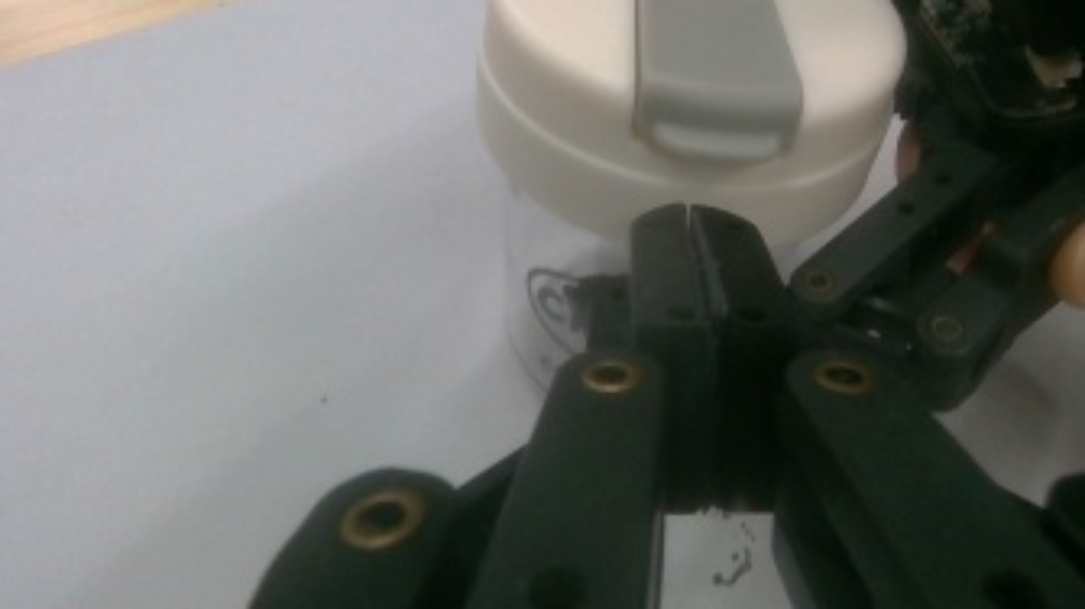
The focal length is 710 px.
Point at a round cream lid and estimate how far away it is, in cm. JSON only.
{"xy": [694, 53], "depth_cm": 11.1}
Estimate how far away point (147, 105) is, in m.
0.259
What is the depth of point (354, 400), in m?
0.190
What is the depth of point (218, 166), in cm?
24.3
